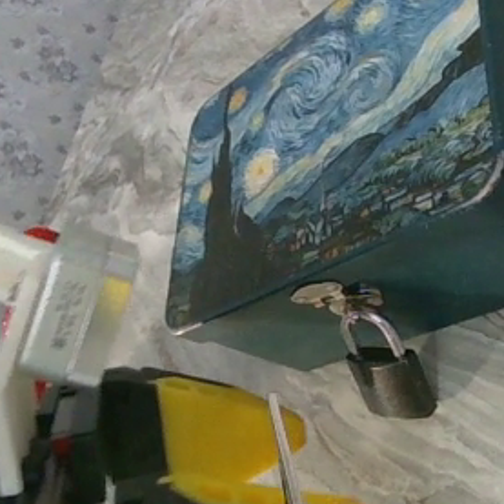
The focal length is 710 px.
the small dark padlock at (x=390, y=375) physical width: 0.026 meters
distance from camera to the small dark padlock at (x=390, y=375): 0.277 meters
